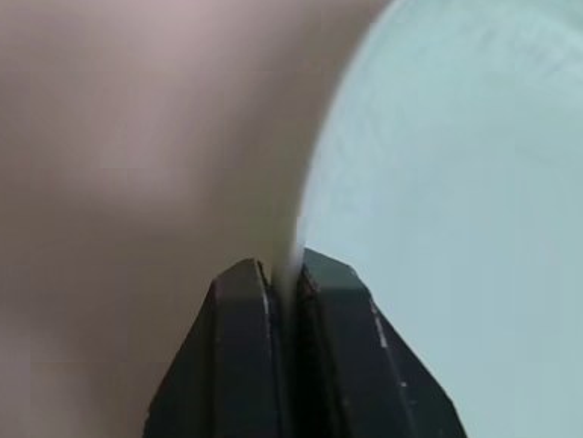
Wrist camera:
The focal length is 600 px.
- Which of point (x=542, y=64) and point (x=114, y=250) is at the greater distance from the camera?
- Probably point (x=542, y=64).
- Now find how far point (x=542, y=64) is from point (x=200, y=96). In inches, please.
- It's about 3.7 in.
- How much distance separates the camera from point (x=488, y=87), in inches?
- Depth: 6.1 in.
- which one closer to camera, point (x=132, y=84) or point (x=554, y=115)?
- Point (x=132, y=84) sits closer.
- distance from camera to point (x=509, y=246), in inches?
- Looks like 6.0 in.
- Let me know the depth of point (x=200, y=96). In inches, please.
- 5.4 in or so.
